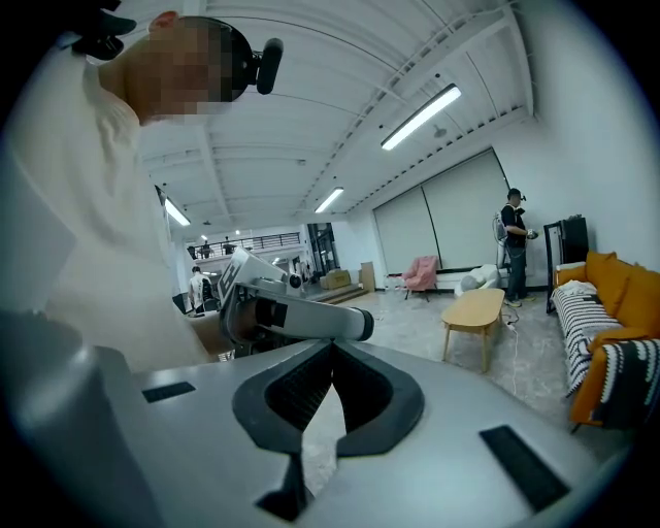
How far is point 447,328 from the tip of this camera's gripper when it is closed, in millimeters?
1583

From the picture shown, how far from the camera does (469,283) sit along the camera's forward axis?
209.2 centimetres

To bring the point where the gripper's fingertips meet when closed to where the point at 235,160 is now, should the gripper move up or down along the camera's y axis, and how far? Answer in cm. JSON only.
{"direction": "up", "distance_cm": 157.8}

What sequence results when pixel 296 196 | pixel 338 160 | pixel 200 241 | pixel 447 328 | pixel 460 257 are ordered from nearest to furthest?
pixel 447 328 → pixel 338 160 → pixel 460 257 → pixel 296 196 → pixel 200 241

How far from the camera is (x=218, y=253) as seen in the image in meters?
4.308

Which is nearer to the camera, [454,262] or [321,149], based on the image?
[321,149]

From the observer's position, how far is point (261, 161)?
203.4cm

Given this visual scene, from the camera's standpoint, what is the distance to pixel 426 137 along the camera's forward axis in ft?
6.626

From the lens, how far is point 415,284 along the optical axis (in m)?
3.072

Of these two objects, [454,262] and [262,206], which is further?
[262,206]

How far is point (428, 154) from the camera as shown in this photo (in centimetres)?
251.7

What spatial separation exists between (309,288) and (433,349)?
4677 millimetres

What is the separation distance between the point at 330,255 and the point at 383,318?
3191 mm

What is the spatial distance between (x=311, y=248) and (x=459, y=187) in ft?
14.479

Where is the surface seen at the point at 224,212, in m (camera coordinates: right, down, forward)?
(-2.296, -1.114, 2.887)

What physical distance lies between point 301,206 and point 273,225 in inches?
36.27

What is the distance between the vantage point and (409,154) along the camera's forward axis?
8.227 ft

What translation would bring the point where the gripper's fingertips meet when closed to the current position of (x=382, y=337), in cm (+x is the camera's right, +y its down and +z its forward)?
(71.9, 96.4, 187.7)

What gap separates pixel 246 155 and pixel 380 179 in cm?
298.3

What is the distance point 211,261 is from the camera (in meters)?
4.192

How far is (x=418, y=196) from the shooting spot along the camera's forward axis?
3.351 metres

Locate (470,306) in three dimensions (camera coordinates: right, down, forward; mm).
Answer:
(1350, 408, 1172)

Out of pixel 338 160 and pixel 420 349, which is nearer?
pixel 420 349

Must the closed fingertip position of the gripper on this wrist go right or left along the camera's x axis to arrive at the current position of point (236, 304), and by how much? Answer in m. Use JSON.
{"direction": "left", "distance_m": 0.087}

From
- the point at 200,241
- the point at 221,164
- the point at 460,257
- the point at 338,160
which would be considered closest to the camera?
the point at 221,164

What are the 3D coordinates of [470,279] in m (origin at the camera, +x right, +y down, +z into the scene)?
(2.378, 0.263, 2.110)

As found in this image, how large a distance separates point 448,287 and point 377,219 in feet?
9.214
